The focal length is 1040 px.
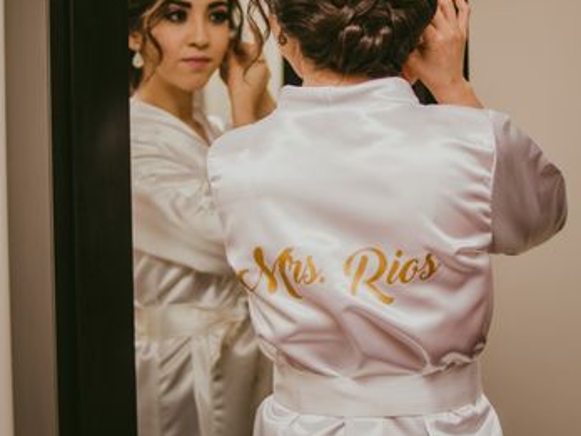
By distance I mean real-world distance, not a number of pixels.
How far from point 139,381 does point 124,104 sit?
13.6 inches

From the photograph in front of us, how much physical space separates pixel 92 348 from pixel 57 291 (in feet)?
0.27

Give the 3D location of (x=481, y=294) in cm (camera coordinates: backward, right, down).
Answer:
(-121, 22, 9)

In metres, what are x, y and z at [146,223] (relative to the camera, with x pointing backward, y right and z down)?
(-1.31, -0.18, 0.01)

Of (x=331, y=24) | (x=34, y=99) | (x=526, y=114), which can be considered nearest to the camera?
(x=331, y=24)

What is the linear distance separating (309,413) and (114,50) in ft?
1.62

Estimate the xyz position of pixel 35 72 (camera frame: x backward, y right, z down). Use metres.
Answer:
(-1.37, -0.34, -0.19)

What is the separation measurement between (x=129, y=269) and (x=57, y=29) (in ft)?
1.00

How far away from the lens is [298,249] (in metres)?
1.16

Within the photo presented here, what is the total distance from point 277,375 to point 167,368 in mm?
149

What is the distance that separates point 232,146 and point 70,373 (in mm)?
351

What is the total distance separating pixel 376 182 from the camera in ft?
3.70

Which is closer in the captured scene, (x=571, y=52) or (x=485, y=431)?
(x=485, y=431)

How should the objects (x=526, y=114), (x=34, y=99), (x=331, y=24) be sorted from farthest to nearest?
1. (x=526, y=114)
2. (x=34, y=99)
3. (x=331, y=24)

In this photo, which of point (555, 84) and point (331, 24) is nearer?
point (331, 24)

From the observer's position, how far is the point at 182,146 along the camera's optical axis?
1316 mm

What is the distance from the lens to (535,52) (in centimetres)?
208

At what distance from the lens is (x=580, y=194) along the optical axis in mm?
2167

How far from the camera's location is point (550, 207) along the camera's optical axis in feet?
3.99

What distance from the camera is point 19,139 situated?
1.58m

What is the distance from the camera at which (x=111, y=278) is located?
1.29m

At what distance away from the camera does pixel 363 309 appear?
45.1 inches
